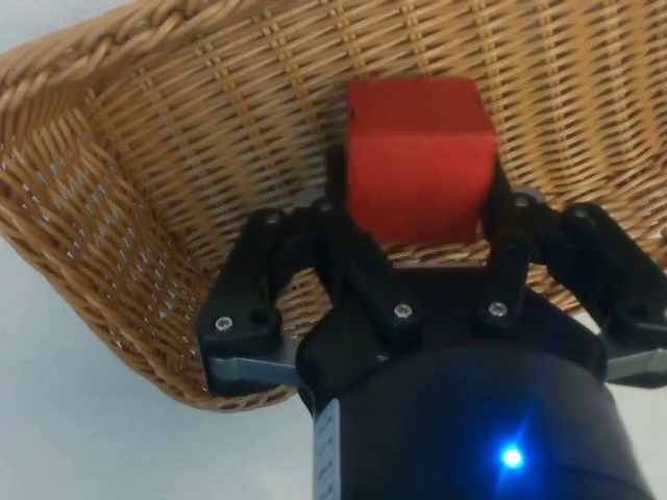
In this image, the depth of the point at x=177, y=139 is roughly 26.9 cm.
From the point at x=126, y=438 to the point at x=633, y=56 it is 36.3 cm.
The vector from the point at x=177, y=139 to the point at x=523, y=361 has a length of 19.4 cm.
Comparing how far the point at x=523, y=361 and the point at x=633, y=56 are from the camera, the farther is the point at x=633, y=56.
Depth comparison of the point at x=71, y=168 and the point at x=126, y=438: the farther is the point at x=126, y=438.
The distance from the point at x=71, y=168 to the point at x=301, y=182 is 9.5 cm.
